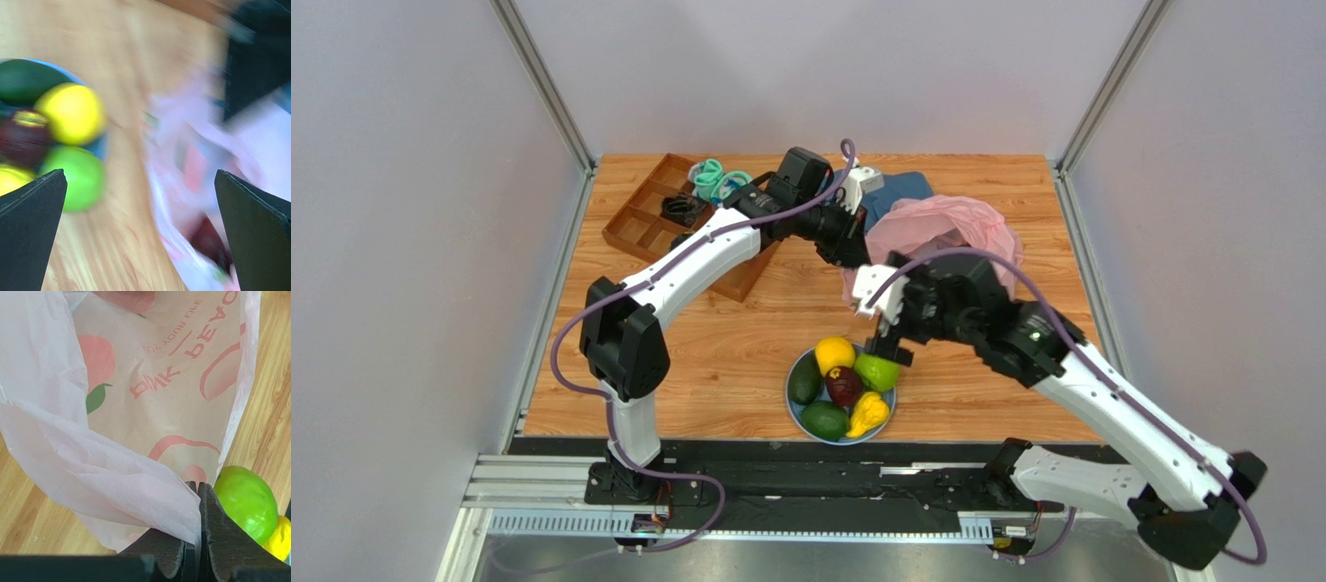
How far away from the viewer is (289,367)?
42.9cm

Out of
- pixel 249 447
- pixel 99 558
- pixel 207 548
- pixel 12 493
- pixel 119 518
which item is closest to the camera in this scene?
pixel 99 558

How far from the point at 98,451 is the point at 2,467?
23.0 centimetres

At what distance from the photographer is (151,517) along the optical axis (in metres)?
0.102

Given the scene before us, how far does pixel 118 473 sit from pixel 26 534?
0.240 meters

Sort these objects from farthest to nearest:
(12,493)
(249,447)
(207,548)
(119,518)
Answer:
(249,447), (12,493), (119,518), (207,548)

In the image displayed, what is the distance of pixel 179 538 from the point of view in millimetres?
88

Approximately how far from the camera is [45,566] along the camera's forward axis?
34 millimetres

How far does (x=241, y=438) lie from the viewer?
40.0cm

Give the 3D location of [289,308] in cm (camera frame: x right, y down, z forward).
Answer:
(18.2, -16.3, 43.4)

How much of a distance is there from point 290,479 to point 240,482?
159 millimetres

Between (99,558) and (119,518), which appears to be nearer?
(99,558)

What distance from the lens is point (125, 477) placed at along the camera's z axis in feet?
0.369

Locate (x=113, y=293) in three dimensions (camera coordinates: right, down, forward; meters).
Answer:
(-0.029, -0.134, 0.347)

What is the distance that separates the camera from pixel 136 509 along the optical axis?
10.7cm

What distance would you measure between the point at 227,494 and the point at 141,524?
0.643 ft

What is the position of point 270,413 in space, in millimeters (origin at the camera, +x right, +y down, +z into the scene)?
(152, -28, 415)

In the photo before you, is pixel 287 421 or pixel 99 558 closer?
pixel 99 558

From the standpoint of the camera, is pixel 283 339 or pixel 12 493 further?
pixel 283 339

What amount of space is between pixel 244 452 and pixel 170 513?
0.317 metres

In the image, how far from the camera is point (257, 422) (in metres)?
0.409

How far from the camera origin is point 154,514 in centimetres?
10.3

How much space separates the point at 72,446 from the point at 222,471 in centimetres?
21.7
